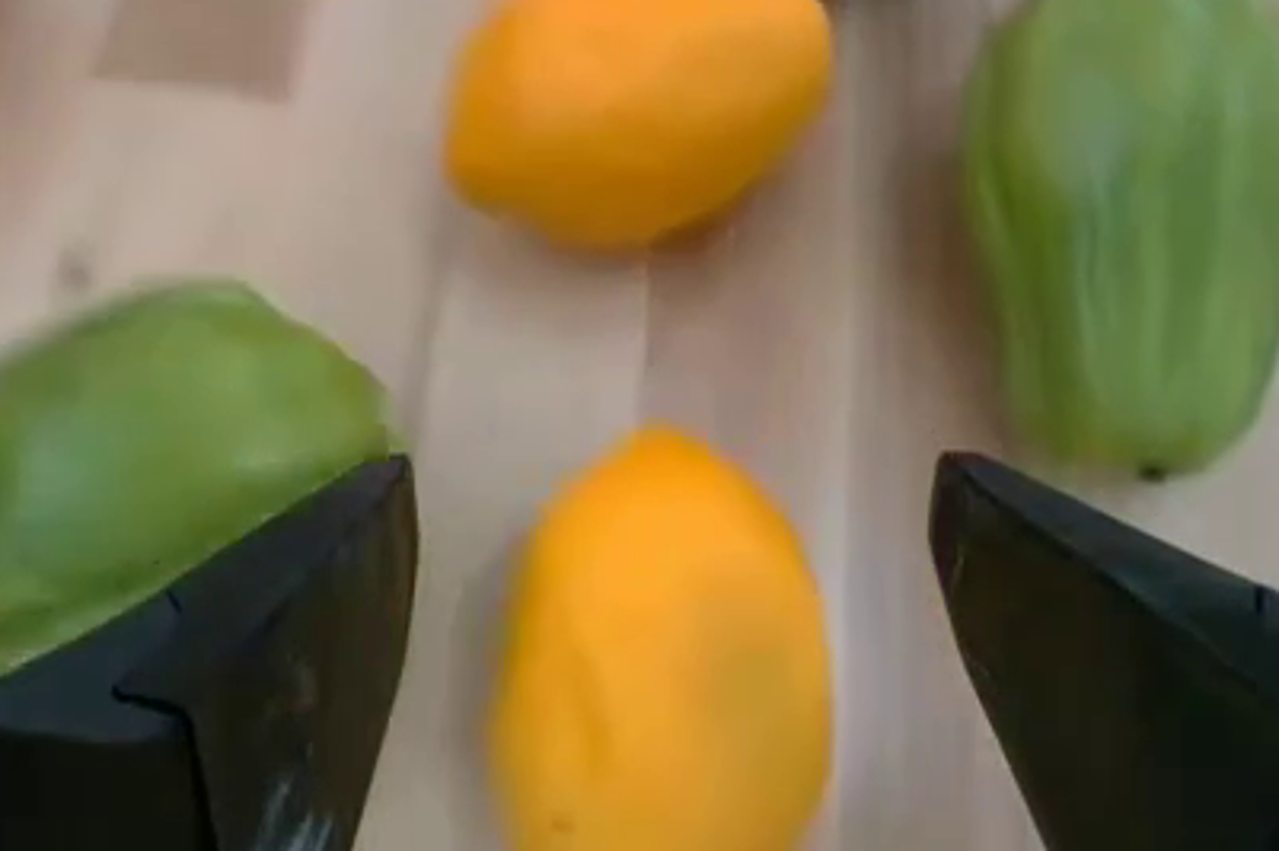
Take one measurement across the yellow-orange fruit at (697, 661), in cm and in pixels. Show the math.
Real span ≈ 5.0 cm
Opposite edges: (499, 661), (827, 661)
Span in the image = 827 - 499 = 328 px
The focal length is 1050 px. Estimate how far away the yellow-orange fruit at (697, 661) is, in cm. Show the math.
Distance = focal length × real span / span in the image = 1050 × 5.0 / 328 = 16.0 cm
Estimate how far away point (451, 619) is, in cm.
19.6
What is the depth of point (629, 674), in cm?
14.7
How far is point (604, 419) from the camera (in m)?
0.21
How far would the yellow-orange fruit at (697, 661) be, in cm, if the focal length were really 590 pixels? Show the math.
Distance = focal length × real span / span in the image = 590 × 5.0 / 328 = 9.0 cm
